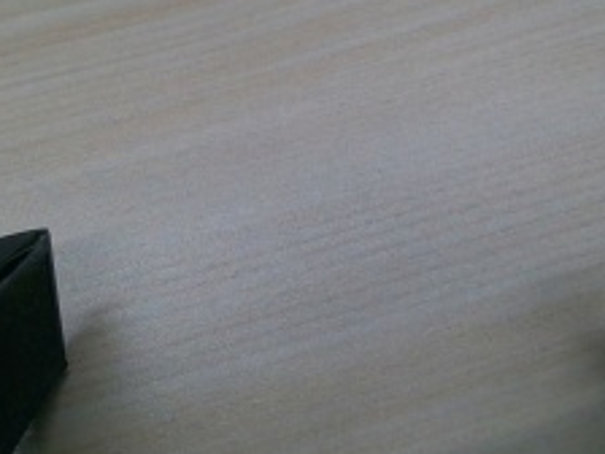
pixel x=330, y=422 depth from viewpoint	9.7 cm
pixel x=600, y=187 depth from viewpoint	11.5 cm
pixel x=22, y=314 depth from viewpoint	7.7 cm
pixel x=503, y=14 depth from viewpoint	13.4 cm
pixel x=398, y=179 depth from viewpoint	11.6 cm
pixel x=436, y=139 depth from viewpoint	12.0 cm
